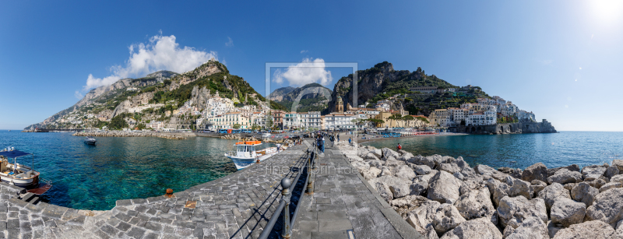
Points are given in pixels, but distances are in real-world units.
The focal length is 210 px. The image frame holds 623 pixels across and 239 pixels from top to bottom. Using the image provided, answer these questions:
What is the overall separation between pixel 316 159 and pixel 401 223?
20.2ft

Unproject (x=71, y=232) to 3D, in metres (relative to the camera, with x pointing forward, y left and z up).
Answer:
(3.15, 3.68, -1.73)

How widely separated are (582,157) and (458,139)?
94.2 ft

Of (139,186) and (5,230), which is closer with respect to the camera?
(5,230)

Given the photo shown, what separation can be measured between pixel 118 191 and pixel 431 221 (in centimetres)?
1482

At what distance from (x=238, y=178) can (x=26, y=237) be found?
404 centimetres

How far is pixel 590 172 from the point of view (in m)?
7.06

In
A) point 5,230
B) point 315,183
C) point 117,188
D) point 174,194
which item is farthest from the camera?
point 117,188

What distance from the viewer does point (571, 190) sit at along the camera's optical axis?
16.7 feet

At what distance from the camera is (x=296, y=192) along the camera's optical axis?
561 cm

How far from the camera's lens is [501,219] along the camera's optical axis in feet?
13.6

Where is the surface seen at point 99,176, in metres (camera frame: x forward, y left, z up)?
(14.70, 15.13, -4.05)

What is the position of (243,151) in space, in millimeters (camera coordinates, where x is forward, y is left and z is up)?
(15781, 5215, -2444)

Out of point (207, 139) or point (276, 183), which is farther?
point (207, 139)

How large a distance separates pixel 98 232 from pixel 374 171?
721 centimetres

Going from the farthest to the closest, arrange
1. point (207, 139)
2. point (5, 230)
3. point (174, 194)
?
point (207, 139), point (174, 194), point (5, 230)

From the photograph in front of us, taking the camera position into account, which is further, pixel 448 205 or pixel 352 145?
pixel 352 145

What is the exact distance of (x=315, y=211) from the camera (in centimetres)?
407

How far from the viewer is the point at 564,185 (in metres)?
5.87

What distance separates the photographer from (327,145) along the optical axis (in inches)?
700

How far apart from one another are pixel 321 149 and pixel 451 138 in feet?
195

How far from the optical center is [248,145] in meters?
15.6

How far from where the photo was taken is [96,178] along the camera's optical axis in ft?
46.0
